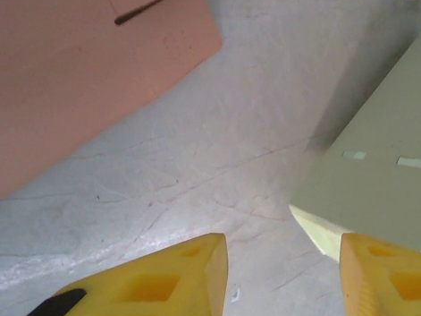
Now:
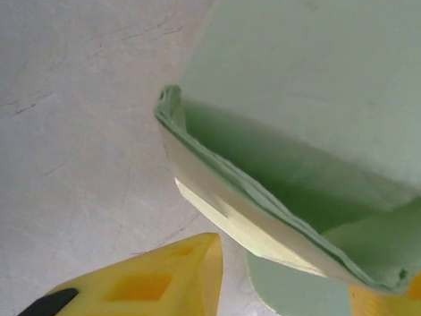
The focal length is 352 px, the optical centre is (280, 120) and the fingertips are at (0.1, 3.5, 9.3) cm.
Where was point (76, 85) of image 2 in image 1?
[281, 16]
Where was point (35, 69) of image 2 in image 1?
out of view
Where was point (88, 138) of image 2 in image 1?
[272, 56]
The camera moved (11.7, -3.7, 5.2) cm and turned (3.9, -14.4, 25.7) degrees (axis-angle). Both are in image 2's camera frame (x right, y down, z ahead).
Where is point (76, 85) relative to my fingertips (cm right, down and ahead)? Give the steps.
Match in image 1: (281, 16)
Lens distortion: small
Corrected for the turn = (281, 16) rotated by (-3.9, 14.4, -25.7) degrees = (327, 30)
Shift in x = 327 - 76 = 251 px
Pixels from centre = 327 - 280 = 47 px
Depth = (focal length · move right - pixels from centre · move ahead) / shift = (352 · 11.7 - 47 · 5.2) / 251 = (4118.4 - 244.4) / 251 = 3874 / 251 = 15.4 cm
Right of the camera = (x - centre x) · depth / focal length = (76 - 280) · 15.4 / 352 = -8.9 cm
Down from the camera = (y - centre y) · depth / focal length = (85 - 120) · 15.4 / 352 = -1.5 cm
From the fingertips = (right, down, depth) - fingertips = (-8.9, -1.5, 15.4) - (0.1, 3.5, 9.3) = (-9.0, -5.0, 6.1) cm
Is that point where the fingertips would close? no
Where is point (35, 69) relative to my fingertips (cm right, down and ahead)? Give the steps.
Match in image 1: out of view, so can't triangulate
Depth ≈ 14.7 cm
Right of the camera ≈ -10.4 cm
Down from the camera ≈ -2.1 cm
From the fingertips = (right, down, depth) - fingertips = (-10.4, -2.1, 14.7) - (0.1, 3.5, 9.3) = (-10.5, -5.6, 5.4) cm
Is that point where the fingertips would close? no
